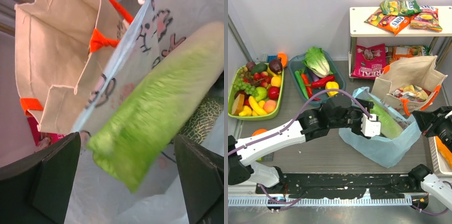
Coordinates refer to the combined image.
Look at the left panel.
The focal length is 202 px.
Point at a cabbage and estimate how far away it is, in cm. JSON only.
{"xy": [156, 117], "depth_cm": 22.9}
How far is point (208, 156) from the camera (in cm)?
9.6
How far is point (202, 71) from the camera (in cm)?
24.1
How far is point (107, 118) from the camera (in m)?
0.25
